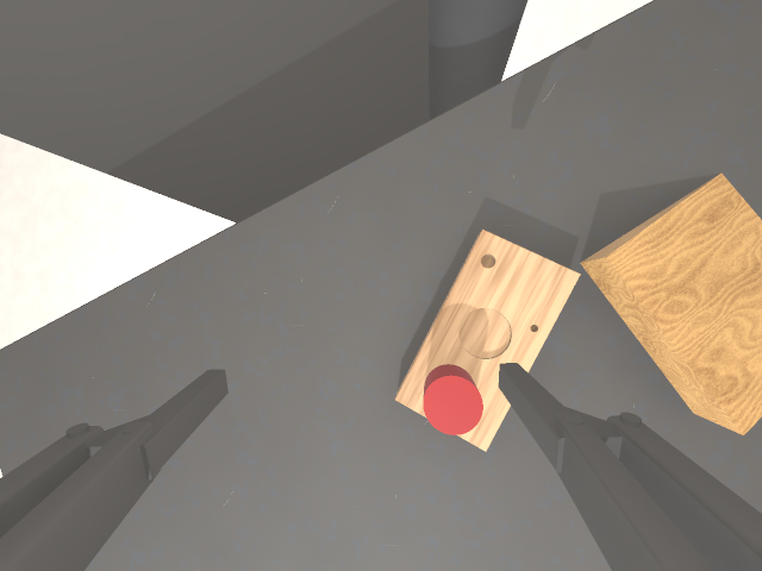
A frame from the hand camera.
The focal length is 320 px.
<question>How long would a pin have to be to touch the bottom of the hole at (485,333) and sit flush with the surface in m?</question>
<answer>around 0.004 m</answer>
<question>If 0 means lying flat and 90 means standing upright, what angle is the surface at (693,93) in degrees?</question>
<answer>around 0°</answer>
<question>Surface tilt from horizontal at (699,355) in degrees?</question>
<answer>around 18°</answer>
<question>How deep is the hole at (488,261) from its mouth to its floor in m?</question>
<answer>around 0.008 m</answer>
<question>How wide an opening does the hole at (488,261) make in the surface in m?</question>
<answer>around 0.009 m</answer>
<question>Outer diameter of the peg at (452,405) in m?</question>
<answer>around 0.033 m</answer>
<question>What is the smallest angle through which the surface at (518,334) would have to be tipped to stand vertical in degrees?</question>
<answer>around 89°</answer>
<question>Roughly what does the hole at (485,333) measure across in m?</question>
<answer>around 0.033 m</answer>
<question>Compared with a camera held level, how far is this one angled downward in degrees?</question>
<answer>around 81°</answer>
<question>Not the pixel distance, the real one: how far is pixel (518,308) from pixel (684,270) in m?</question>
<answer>around 0.096 m</answer>
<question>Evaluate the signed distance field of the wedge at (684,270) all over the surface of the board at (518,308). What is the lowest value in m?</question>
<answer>around 0.011 m</answer>
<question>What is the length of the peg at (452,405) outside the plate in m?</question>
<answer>around 0.030 m</answer>
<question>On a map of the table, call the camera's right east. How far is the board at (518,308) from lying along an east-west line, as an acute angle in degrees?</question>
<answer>around 63°</answer>
